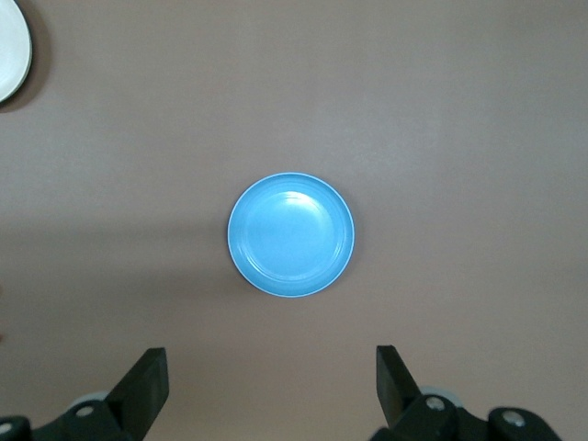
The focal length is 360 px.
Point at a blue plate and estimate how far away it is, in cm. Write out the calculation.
Position in the image: (290, 222)
Edge pixels: (228, 234), (354, 234)
Size in pixels = 354 - 228 = 126 px
Actual size ≈ 19.7 cm
Depth = focal length × actual size / size in pixels = 360 × 19.7 / 126 = 56.3 cm
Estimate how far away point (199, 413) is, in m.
0.615
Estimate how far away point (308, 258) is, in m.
0.575
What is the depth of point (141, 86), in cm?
55.4
